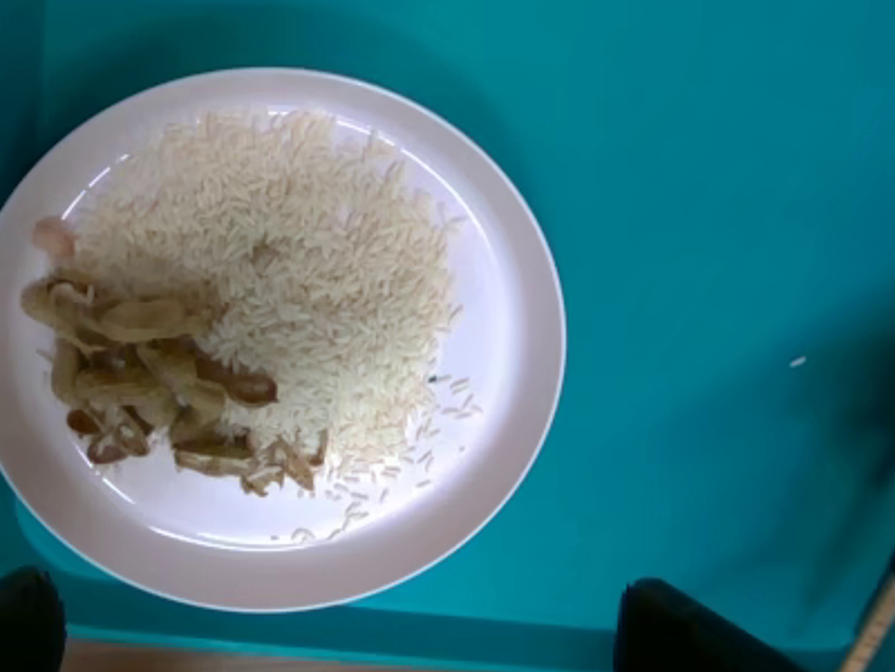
> Which side border of the image, left or right, has more space between it and the teal plastic tray located at (x=759, y=113)? Answer in JSON.
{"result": "left"}
> Between saying the teal plastic tray located at (x=759, y=113) is on the photo's right and saying it is on the photo's left, which is the mistake, the second or the first? Answer in JSON.
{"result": "the second"}
